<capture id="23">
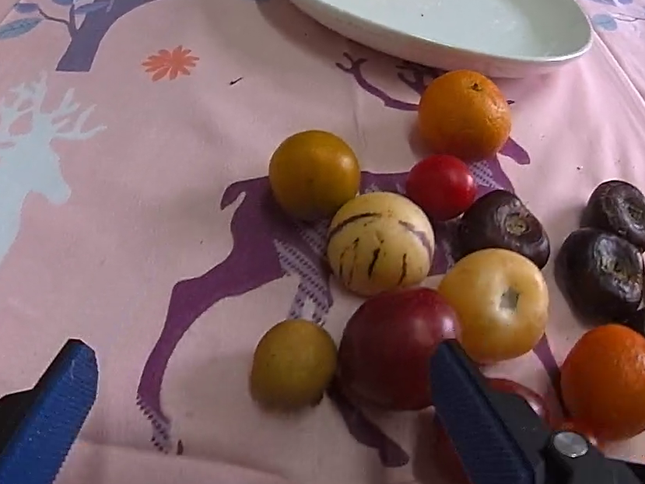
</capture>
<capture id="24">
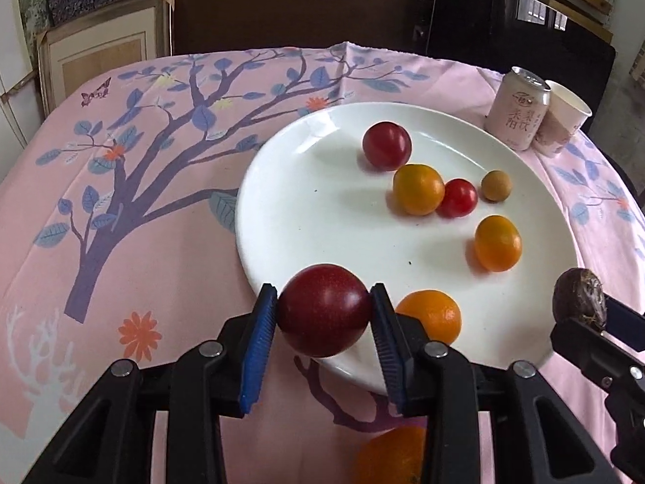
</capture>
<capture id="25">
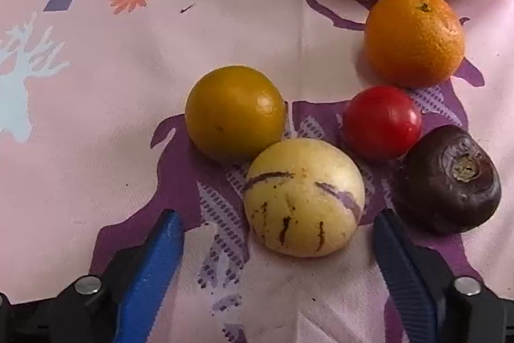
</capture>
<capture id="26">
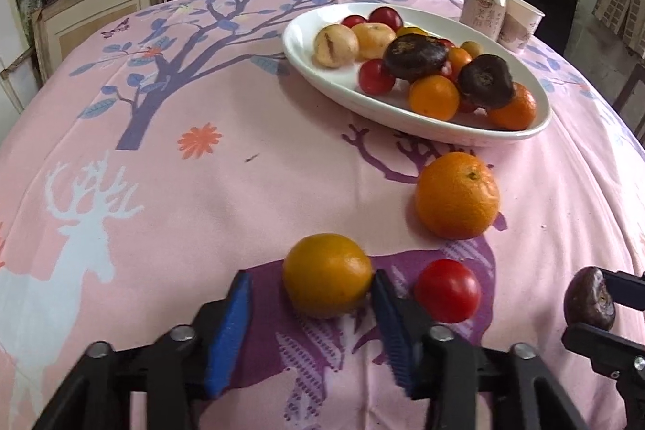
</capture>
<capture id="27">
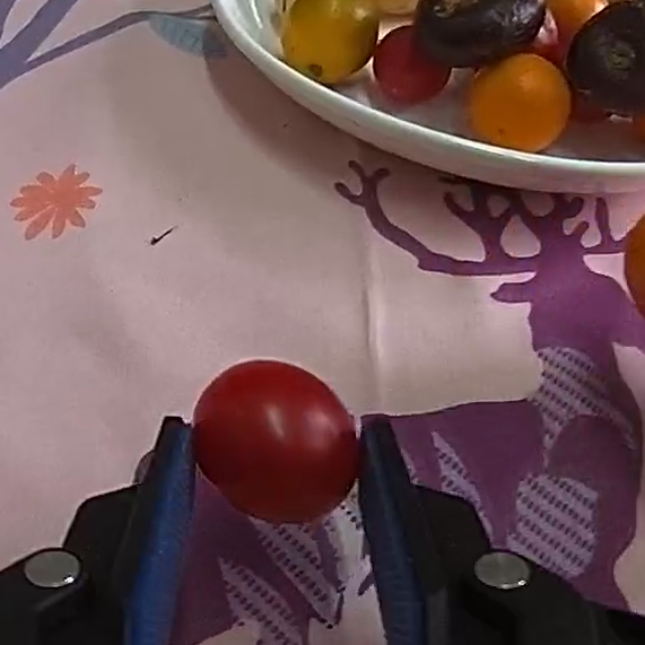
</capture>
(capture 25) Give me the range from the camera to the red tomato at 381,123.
Looks like 0.123 m.
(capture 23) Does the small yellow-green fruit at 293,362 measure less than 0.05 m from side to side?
Yes.
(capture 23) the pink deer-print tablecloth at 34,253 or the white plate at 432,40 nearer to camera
The nearer one is the pink deer-print tablecloth.
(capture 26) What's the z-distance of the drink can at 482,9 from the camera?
Roughly 0.290 m from the viewpoint.
